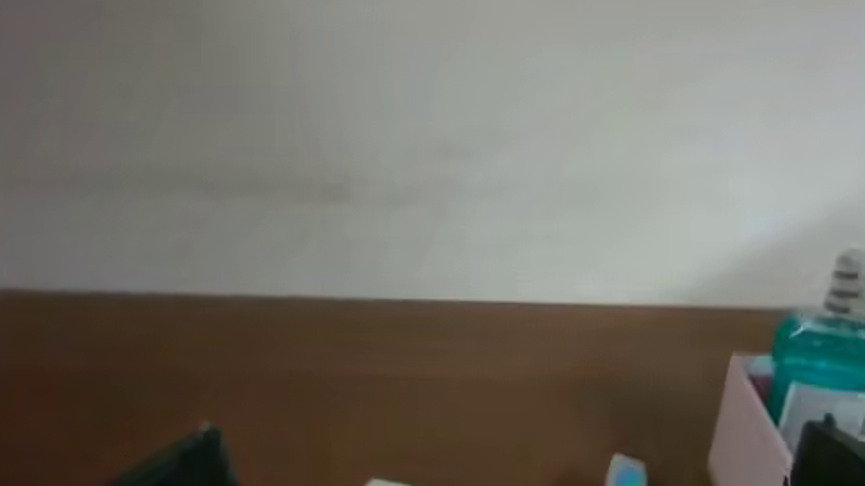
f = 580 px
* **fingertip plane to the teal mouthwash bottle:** 8.0 in
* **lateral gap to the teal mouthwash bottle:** 7.4 in to the right
